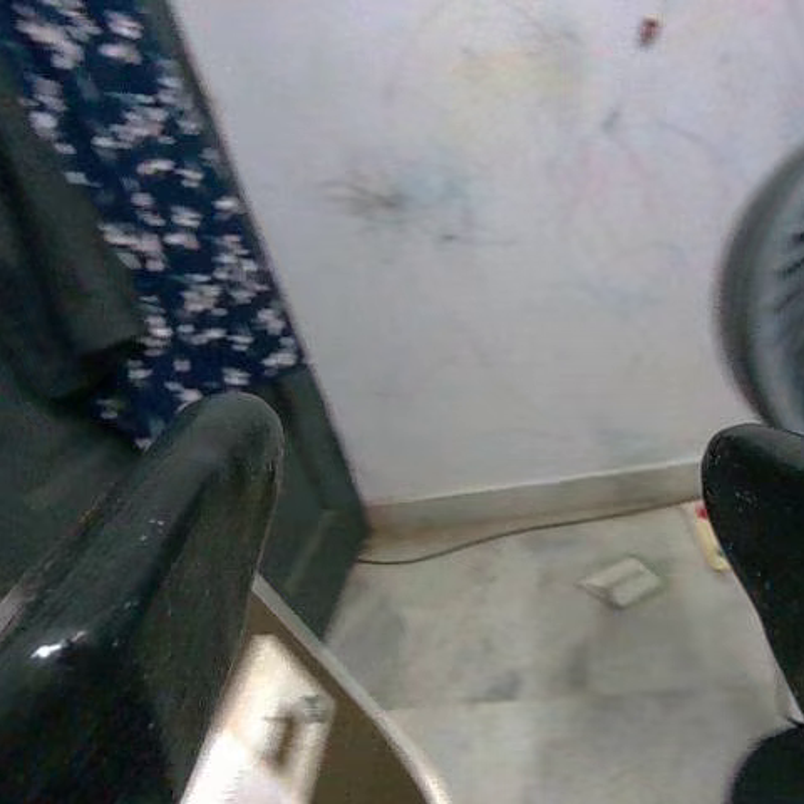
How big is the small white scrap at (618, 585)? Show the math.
Real span ≈ 10.7 cm
Endpoints: (597, 597), (649, 568)
Apparent span = √((649 - 597)² + (597 - 568)²) = 60 px
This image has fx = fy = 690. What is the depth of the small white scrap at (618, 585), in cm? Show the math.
Distance = focal length × real span / apparent span = 690 × 10.7 / 60 = 123.0 cm
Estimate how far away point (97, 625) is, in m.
0.06
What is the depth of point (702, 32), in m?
1.03
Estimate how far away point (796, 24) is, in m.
1.01
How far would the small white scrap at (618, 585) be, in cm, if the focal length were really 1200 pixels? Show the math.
Distance = focal length × real span / apparent span = 1200 × 10.7 / 60 = 214.0 cm
